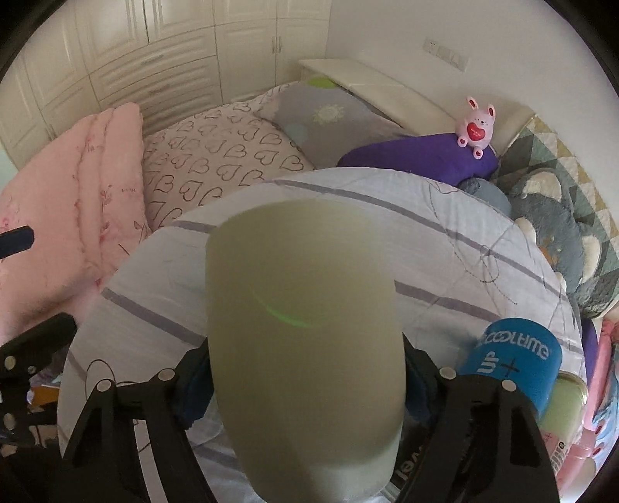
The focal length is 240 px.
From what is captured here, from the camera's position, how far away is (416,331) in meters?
0.128

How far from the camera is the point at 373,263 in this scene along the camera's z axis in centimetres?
7.3

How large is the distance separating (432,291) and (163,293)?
0.170 metres

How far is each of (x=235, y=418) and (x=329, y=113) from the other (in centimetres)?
91.6

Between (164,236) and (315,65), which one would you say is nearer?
(164,236)

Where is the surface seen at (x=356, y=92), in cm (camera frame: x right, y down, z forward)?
(22.1, -73.9, 81.3)

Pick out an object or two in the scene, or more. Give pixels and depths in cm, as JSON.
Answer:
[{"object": "striped quilt", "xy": [445, 217], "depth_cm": 17.2}]

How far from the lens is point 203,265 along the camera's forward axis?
5.35 inches

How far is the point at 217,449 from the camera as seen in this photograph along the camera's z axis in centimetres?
9.1

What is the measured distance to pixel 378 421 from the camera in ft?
0.184

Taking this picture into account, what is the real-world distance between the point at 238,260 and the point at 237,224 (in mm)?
12

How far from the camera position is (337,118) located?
0.726 m

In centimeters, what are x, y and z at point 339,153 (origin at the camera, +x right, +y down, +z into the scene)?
(11.3, -36.1, 70.9)

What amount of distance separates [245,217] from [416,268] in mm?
122

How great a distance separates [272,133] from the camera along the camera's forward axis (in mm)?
873

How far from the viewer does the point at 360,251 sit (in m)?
0.070

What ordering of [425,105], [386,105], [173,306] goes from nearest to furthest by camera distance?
1. [173,306]
2. [386,105]
3. [425,105]

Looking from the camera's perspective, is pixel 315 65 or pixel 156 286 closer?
pixel 156 286
